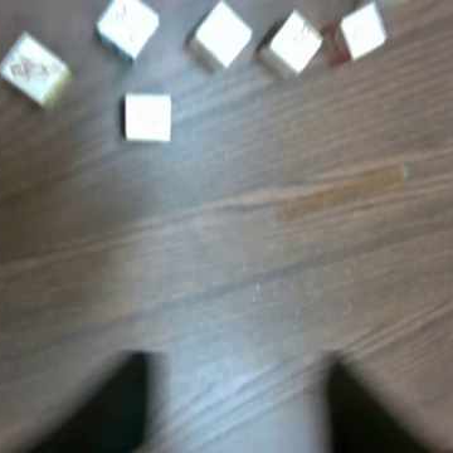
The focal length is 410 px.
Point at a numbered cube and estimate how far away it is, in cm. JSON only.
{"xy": [291, 48], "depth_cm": 29.2}
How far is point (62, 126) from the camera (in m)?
0.293
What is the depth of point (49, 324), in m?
0.321
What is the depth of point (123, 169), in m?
0.311
